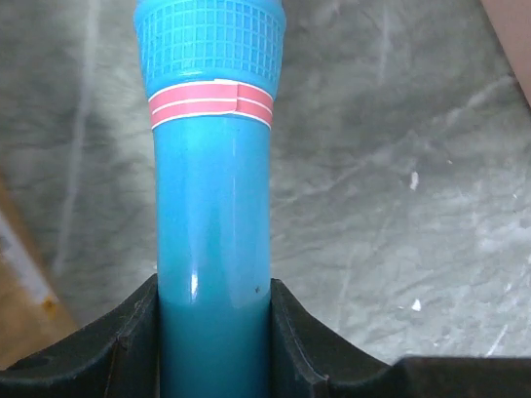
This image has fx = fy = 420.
The separation between the fingertips and the blue mic at pixel (210, 195) measures 4.6 centimetres.
